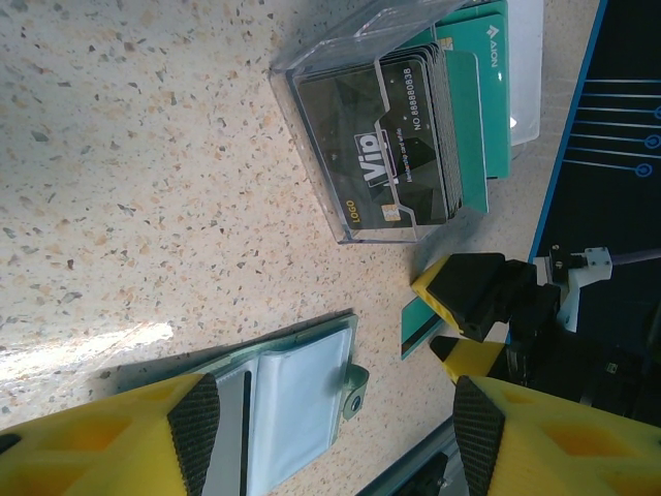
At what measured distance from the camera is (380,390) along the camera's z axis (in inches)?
13.12

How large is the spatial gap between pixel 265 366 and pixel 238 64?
145mm

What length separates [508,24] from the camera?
0.617ft

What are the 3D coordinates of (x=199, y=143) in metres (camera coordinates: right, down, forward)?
(-0.052, -0.041, 0.159)

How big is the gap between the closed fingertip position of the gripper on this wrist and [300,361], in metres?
0.139

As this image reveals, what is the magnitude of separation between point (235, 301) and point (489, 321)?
16.6 centimetres

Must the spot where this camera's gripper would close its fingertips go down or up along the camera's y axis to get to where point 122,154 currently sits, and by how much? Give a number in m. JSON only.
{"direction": "up", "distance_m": 0.067}

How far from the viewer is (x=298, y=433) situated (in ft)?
0.808

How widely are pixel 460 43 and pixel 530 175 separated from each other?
1.080 ft

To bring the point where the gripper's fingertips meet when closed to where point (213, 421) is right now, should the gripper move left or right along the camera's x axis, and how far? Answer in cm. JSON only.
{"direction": "left", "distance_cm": 2.8}

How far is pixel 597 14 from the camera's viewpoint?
0.518m

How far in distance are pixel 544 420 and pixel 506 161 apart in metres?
0.176

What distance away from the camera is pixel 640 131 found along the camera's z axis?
1.712ft

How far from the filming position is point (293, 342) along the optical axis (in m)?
0.229

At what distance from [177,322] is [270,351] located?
0.191 ft

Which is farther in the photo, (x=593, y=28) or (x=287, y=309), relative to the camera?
(x=593, y=28)

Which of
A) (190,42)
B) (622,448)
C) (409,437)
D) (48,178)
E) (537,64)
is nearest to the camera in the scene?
(622,448)

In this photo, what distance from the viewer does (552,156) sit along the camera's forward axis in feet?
1.672

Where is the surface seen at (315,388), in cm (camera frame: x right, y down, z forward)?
(-0.9, 8.6, 24.6)

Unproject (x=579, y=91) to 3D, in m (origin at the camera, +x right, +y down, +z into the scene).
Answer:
(0.344, -0.215, 0.548)

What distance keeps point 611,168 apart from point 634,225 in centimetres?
8.3

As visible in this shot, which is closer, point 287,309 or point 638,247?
point 287,309

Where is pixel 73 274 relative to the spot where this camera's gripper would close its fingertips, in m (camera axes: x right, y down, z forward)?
(-0.090, -0.025, 0.045)

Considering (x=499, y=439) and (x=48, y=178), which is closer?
(x=499, y=439)

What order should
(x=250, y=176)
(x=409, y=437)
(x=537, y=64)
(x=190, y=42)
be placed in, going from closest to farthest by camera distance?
(x=190, y=42)
(x=250, y=176)
(x=537, y=64)
(x=409, y=437)

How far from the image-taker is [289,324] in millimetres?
227

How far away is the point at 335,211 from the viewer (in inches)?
8.59
